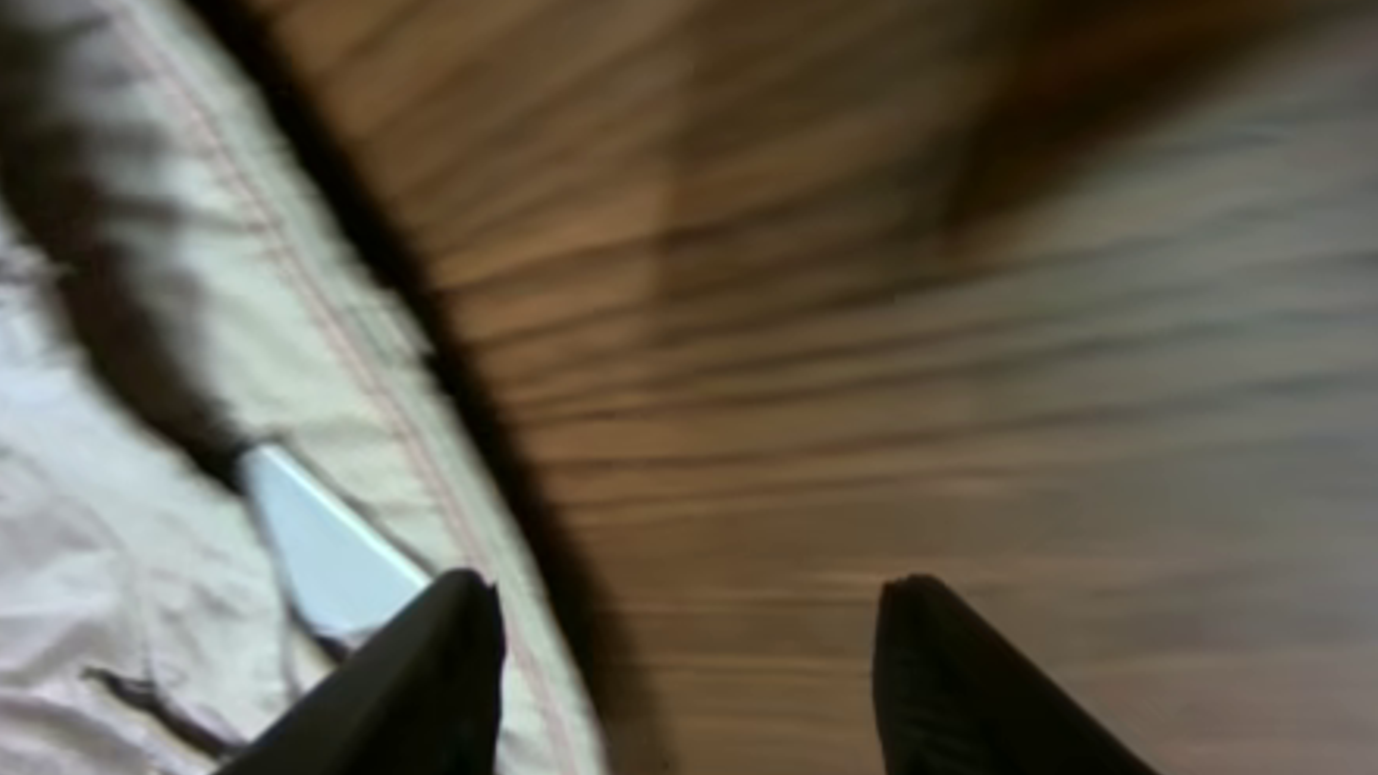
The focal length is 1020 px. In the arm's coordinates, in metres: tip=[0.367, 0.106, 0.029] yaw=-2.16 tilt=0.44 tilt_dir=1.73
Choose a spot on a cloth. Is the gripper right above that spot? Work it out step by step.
Cloth: at (36, 293)
Spot straight below the gripper: (789, 348)
Offset right in the picture ~ -0.106 m
Offset up in the picture ~ -0.011 m, after correcting for the viewing angle (in raw pixels, the point is above the landing spot)
Picture right, in the arm's axes = (cos(yaw), sin(yaw)) = (cos(-2.16), sin(-2.16)) = (-0.556, -0.831)
Picture up, in the arm's axes = (-sin(yaw), cos(yaw)) = (0.831, -0.556)
Move = offset right * picture right + offset up * picture up = -0.106 * (-0.556, -0.831) + (-0.011) * (0.831, -0.556) = (0.050, 0.094) m
Goal = tip + move = (0.367, 0.106) + (0.050, 0.094) = (0.417, 0.200) m
Distance to move = sqrt(0.050**2 + 0.094**2) = 0.106 m
Lined up (within 0.02 m)? 0.106 >= 0.02, so no
